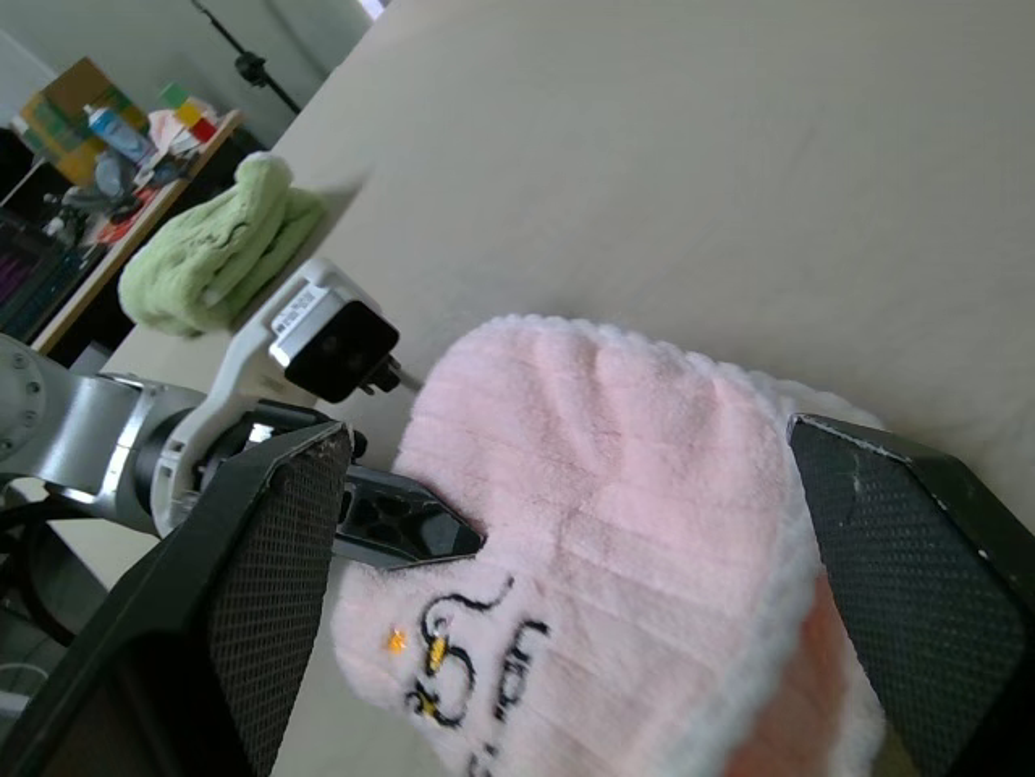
The actual length of the cloth at (211, 259) is close to 16.7 cm.
